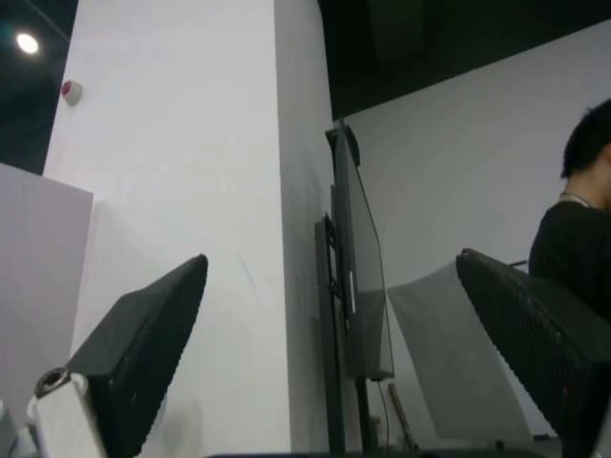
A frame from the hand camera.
The z-distance from the camera to the spot at pixel (20, 309) is 1.048 m.
The camera depth at the spot at pixel (298, 166) is 1.112 m.
Measured from the camera, the farther of the spot at pixel (571, 236) and the spot at pixel (190, 175) is the spot at pixel (190, 175).
Out of the spot at pixel (275, 177) and the spot at pixel (435, 376), the one further from the camera is the spot at pixel (435, 376).
The photo places the spot at pixel (435, 307) at a depth of 1.521 m.
